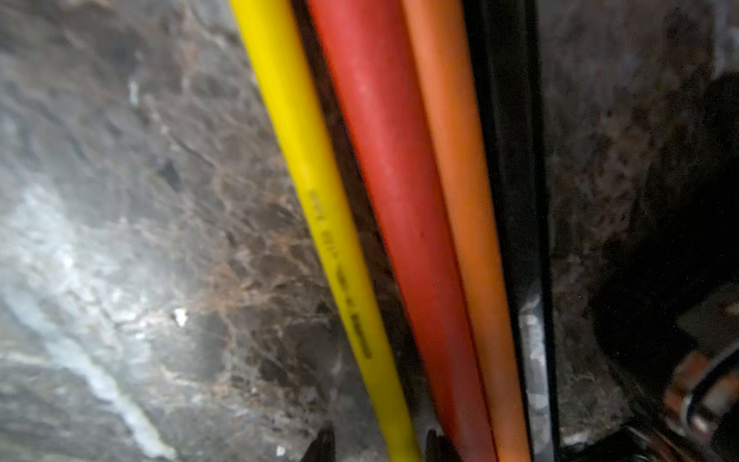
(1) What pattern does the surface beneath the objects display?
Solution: The surface displays a mottled, marble-like pattern in brown and grey with pale, irregular veins.
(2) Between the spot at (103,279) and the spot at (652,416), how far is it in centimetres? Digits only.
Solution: 13.5
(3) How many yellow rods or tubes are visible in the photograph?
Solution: One yellow rod.
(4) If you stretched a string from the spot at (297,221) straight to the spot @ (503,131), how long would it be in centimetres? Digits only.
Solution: 4.3
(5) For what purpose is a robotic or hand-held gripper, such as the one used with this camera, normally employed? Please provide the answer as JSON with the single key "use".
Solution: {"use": "grasping and holding objects"}
